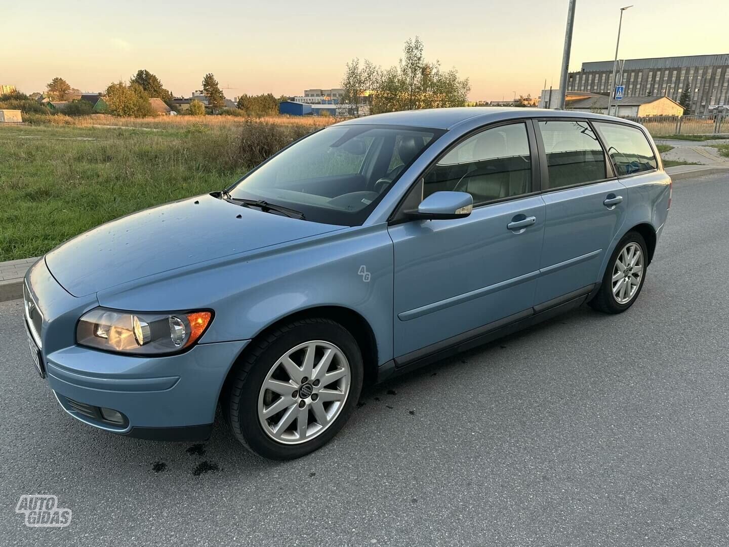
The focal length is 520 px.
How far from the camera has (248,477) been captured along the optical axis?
2.40 metres

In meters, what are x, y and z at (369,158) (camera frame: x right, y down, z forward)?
(0.03, -0.72, 3.22)

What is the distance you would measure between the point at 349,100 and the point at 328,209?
88.4 feet

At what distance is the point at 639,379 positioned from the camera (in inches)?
132

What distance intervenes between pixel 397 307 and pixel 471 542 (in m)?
1.15

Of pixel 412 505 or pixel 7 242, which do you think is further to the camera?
pixel 7 242

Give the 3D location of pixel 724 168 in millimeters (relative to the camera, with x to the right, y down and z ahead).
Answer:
(10356, -3006, 14812)

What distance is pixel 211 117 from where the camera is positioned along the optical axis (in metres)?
46.8

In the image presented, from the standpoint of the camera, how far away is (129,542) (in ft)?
6.59

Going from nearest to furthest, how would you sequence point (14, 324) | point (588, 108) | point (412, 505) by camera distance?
point (412, 505) → point (14, 324) → point (588, 108)

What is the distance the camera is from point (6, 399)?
120 inches

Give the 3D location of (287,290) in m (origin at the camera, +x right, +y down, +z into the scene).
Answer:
(-0.34, 0.08, 2.29)

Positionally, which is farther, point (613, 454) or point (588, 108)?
point (588, 108)

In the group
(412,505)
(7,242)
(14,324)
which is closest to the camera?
(412,505)

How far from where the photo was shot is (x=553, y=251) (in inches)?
138

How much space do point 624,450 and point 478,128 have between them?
1.96 metres

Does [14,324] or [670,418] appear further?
[14,324]

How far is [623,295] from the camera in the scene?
14.4ft

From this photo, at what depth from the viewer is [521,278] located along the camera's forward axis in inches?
132

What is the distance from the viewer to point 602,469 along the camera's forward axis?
2461mm

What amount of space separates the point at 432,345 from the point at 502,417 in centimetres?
56

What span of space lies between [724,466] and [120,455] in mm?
2944

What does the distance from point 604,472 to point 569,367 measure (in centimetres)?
116
